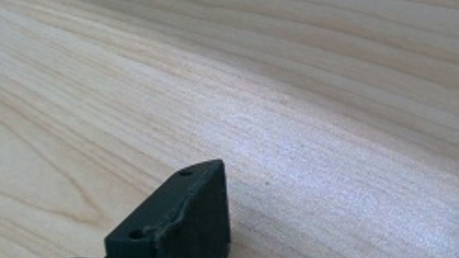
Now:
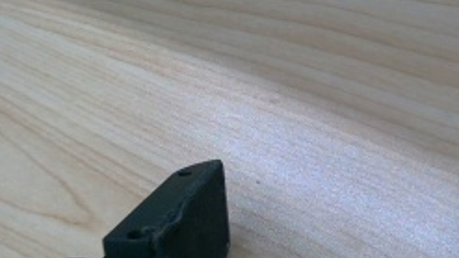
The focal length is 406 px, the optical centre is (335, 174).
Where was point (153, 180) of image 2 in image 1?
[161, 179]
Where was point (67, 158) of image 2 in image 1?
[77, 156]
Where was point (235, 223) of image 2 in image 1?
[243, 224]
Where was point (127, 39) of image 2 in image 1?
[137, 38]
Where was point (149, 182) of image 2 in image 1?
[157, 181]
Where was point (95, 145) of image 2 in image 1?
[105, 143]
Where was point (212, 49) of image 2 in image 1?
[223, 49]
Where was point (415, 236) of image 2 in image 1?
[424, 240]
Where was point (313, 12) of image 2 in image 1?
[323, 13]
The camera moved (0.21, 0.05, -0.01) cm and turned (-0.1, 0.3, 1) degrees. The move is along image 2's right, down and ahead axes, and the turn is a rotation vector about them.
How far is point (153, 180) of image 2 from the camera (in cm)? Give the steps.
Same point in image 1: (161, 179)
Lens distortion: small
With the camera's turn undone = (161, 179) rotated by (0.1, -0.3, -1) degrees = (159, 181)
Shift in x = 159 − 153 = 6 px, too small to triangulate
Depth by eye ≈ 11.3 cm
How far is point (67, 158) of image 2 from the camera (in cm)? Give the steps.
Same point in image 1: (77, 156)
Lens distortion: small
With the camera's turn undone = (77, 156) rotated by (0.1, -0.3, -1) degrees = (74, 160)
Shift in x = 74 − 67 = 7 px, too small to triangulate
Depth by eye ≈ 11.6 cm
